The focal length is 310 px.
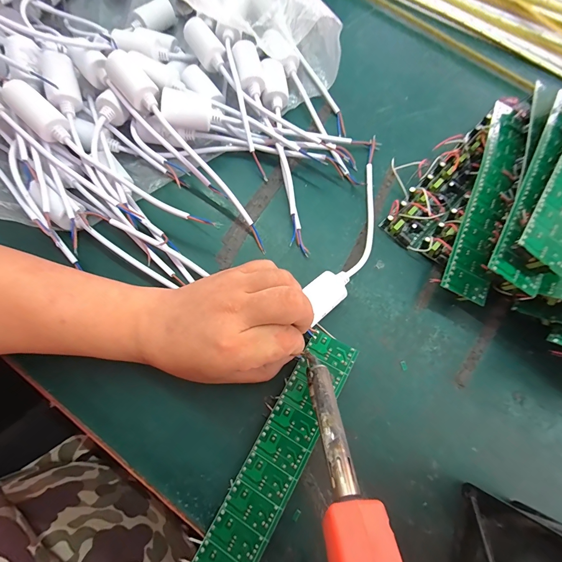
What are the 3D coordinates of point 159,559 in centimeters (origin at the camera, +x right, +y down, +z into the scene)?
(-10.8, 24.9, 27.2)

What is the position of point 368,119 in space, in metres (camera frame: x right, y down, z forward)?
(0.095, -0.176, 0.334)

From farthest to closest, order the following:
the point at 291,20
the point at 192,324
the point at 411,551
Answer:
1. the point at 291,20
2. the point at 411,551
3. the point at 192,324

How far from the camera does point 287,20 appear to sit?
0.981 ft

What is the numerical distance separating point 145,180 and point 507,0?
488 millimetres

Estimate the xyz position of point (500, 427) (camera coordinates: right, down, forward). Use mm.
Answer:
(174, 116, 242)

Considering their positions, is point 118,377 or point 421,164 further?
point 421,164

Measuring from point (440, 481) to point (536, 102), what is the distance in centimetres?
33.6

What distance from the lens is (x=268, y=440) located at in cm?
22.6

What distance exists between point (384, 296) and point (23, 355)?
0.986 ft

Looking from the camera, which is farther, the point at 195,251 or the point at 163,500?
the point at 195,251

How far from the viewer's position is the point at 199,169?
1.030 feet

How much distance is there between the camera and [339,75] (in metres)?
0.35

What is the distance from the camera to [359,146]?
0.32 meters

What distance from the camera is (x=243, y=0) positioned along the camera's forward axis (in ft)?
1.04

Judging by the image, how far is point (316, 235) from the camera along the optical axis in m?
0.29

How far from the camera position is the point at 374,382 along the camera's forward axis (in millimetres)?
251

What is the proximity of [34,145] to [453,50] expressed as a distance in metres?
0.47

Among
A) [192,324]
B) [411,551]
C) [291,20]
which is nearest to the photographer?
[192,324]

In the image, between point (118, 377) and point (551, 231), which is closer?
point (551, 231)

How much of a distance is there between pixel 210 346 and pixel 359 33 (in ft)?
1.37

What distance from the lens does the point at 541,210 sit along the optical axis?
0.692 feet

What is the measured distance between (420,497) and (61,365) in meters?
0.30
